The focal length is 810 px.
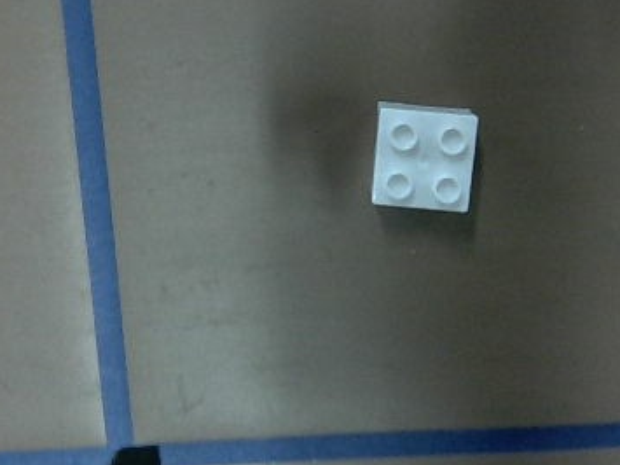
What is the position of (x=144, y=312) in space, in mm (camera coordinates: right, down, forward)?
(-58, 28, 291)

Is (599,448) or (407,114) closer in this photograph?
(407,114)

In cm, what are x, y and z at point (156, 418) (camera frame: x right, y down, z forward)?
(-5.5, 6.6, 30.1)

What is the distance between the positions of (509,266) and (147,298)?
0.416ft

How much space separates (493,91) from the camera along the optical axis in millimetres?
265

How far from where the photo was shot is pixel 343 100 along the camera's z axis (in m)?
0.27

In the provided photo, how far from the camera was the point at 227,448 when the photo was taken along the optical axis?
0.30m

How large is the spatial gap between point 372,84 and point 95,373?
14.2cm

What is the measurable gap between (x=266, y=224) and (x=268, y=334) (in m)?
0.04

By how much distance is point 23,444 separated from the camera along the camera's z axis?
0.31 meters

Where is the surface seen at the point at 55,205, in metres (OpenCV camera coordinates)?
(-0.087, -0.010, 0.283)

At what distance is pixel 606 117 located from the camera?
265 millimetres

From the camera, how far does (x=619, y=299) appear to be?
0.923ft

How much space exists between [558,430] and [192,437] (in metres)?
0.13

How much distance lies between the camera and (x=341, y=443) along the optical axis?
0.985 ft

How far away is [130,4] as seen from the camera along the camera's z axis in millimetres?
264

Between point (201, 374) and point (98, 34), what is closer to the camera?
point (98, 34)

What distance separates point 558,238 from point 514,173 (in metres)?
0.03

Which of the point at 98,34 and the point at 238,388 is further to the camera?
the point at 238,388

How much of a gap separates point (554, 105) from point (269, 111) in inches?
3.77

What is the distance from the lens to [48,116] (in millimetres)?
275
